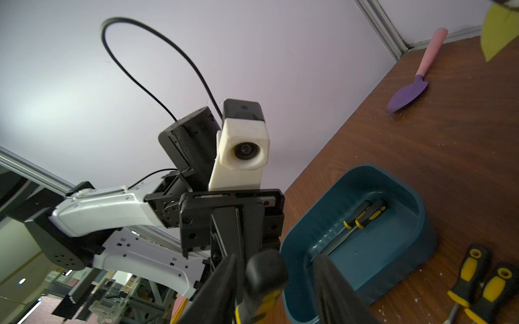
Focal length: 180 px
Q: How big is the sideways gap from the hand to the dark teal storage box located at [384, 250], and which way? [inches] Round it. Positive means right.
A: 7
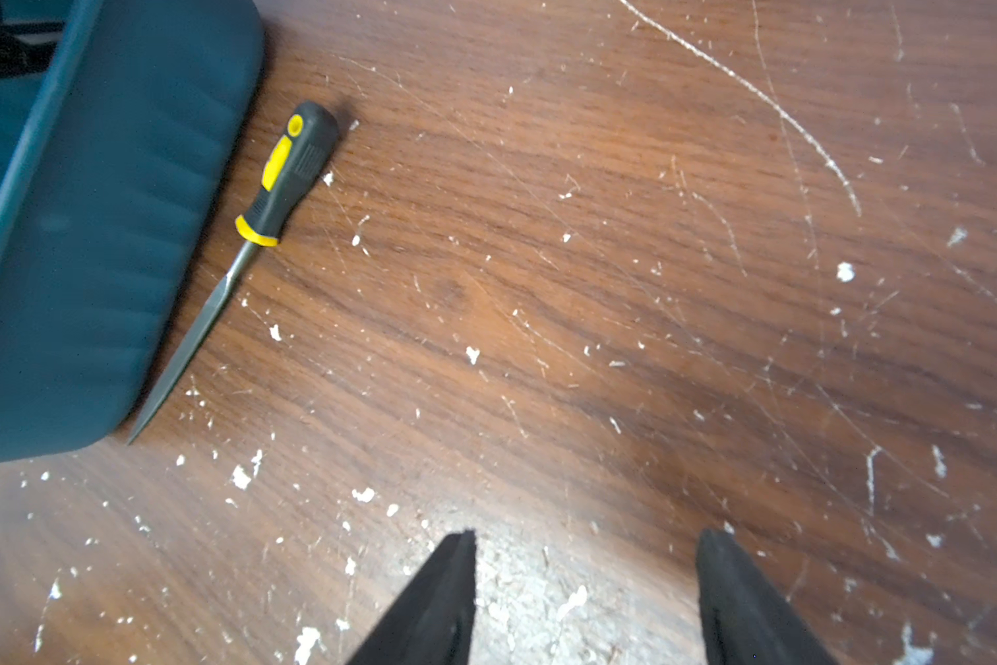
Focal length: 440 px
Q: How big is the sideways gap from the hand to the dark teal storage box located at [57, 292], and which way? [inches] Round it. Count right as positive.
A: -8
